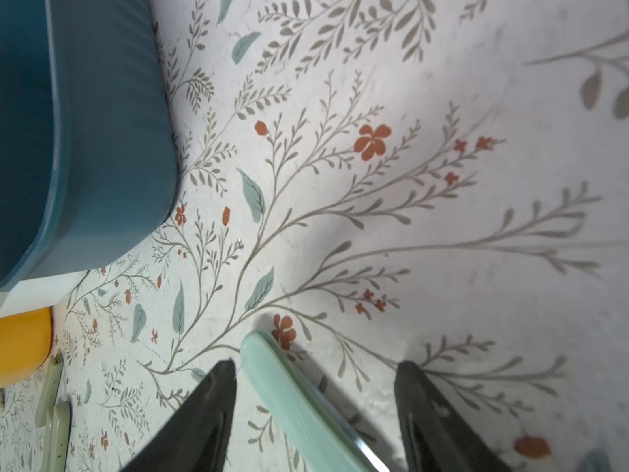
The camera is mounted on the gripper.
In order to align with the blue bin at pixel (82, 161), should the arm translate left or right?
Should be left.
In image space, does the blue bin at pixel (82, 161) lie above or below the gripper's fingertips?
The blue bin at pixel (82, 161) appears above the gripper's fingertips in the photo.
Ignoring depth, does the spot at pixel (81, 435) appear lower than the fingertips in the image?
Yes.
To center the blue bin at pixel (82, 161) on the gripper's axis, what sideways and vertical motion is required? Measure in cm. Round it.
It's 11 centimeters to the left and 5 centimeters up.
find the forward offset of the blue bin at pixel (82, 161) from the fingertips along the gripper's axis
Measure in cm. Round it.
Roughly 6 centimeters.
